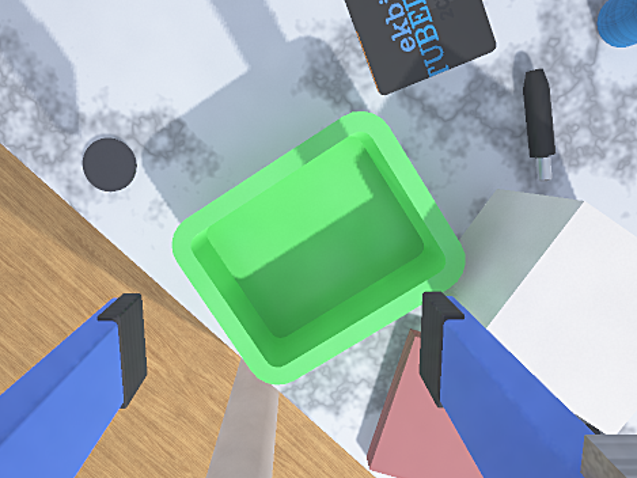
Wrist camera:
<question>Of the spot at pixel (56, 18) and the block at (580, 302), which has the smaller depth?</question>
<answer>The block at (580, 302).</answer>
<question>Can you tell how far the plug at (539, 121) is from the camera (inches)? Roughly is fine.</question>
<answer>Approximately 7 in.</answer>
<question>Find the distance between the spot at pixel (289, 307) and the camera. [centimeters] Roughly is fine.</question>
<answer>Approximately 19 cm.</answer>
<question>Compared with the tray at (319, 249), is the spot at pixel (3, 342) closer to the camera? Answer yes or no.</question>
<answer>No.</answer>
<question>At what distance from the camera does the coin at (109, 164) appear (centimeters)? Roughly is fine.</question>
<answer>Approximately 18 cm.</answer>
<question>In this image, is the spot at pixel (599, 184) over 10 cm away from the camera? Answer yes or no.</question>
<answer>Yes.</answer>
